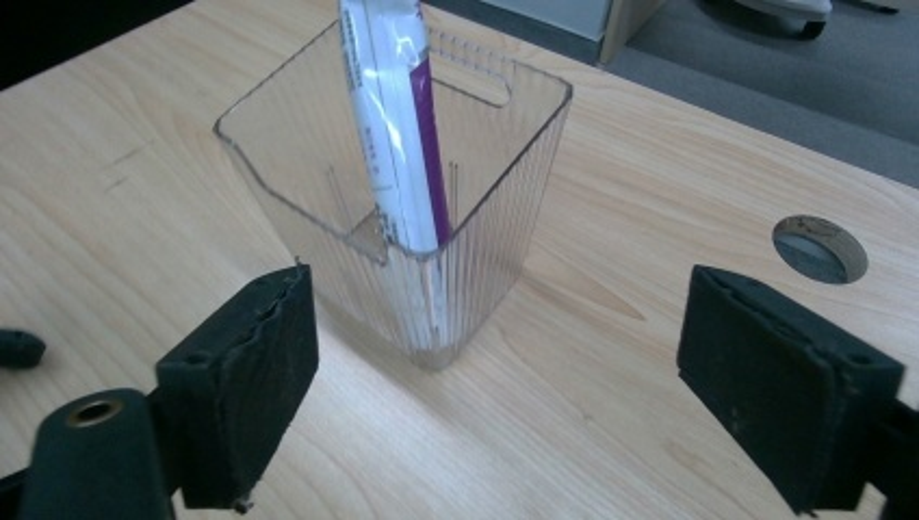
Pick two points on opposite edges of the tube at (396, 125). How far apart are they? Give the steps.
Real size ≈ 3.2 cm
Opposite edges: (360, 130), (435, 121)
Apparent size = √((435 − 360)² + (130 − 121)²) = 76 px
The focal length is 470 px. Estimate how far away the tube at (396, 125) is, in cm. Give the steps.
Distance from the camera = focal length × real size ÷ apparent size = 470 × 3.2 ÷ 76 = 19.8 cm
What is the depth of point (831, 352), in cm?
6.3
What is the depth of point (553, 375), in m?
0.229
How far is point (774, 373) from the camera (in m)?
0.070
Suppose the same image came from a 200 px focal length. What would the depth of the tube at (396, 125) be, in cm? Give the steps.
Distance from the camera = focal length × real size ÷ apparent size = 200 × 3.2 ÷ 76 = 8.4 cm
